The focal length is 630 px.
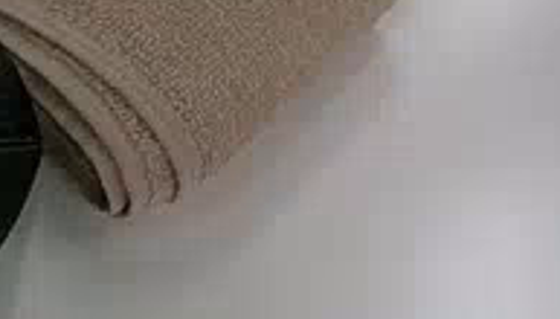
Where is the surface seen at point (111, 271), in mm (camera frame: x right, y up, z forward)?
(-52, -34, 191)

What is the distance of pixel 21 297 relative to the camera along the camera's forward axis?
175mm

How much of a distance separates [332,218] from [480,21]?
0.572ft

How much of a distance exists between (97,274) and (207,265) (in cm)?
3.6

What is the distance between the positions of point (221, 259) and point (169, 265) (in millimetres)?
18

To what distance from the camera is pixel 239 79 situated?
0.701ft

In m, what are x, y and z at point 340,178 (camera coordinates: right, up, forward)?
(0.023, -0.007, 0.249)

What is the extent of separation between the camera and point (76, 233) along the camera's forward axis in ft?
0.629

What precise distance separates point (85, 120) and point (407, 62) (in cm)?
17.0

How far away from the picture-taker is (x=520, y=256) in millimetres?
270

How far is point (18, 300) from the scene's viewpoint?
0.574 ft

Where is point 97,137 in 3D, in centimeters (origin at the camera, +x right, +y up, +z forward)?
(-5.5, 0.7, 18.7)

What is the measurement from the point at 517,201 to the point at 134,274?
178mm

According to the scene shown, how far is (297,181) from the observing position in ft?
0.782

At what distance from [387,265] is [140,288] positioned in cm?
9.4

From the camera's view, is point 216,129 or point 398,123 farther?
point 398,123

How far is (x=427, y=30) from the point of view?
1.063ft

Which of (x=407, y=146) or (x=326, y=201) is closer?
(x=326, y=201)

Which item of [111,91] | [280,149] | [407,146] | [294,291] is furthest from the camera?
[407,146]

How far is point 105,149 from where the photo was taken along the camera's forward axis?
188 mm

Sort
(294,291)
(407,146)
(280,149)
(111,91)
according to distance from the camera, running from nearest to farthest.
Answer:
(111,91)
(294,291)
(280,149)
(407,146)

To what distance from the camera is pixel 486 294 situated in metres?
0.251

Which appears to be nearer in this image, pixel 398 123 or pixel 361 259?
pixel 361 259
